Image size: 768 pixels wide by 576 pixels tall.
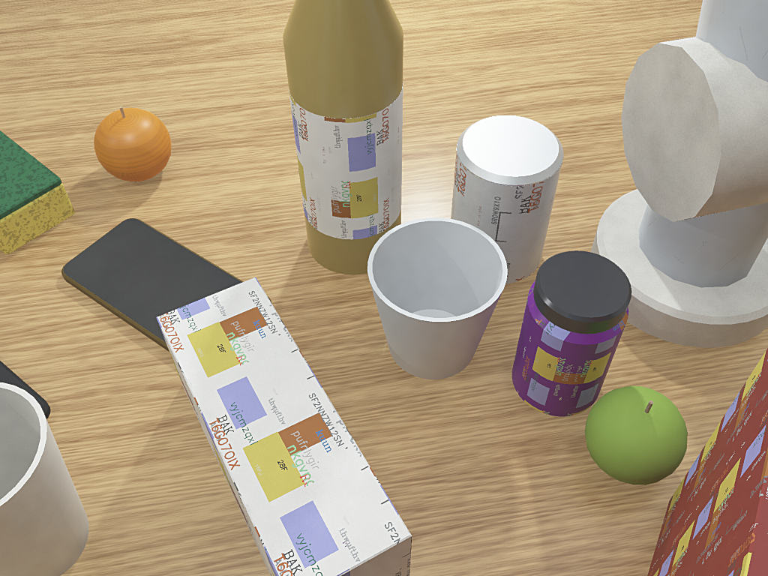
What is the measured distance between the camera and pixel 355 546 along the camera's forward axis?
1.234 ft

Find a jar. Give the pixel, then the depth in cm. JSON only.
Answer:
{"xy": [570, 331], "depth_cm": 44.3}

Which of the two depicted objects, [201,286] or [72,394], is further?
[201,286]

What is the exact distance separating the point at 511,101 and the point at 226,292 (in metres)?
0.386

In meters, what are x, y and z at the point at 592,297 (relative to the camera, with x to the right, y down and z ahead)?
(0.121, 0.005, 0.440)

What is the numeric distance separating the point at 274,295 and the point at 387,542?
253 millimetres

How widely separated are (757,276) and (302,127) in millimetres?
339

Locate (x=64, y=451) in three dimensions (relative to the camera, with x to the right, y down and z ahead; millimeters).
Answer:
(-210, 107, 498)

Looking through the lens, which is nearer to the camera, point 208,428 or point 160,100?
point 208,428

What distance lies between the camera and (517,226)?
0.535 m

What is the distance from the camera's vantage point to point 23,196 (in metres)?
0.598

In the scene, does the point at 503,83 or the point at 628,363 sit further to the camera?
the point at 503,83

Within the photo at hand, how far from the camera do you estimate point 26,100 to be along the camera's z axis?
74.6 cm

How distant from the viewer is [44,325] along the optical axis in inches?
22.25

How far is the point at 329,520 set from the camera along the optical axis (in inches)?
15.15

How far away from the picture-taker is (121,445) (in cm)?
50.0

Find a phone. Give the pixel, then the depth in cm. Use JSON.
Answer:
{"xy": [144, 275], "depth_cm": 58.6}

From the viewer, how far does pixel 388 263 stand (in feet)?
1.703

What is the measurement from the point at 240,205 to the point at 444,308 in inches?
8.10
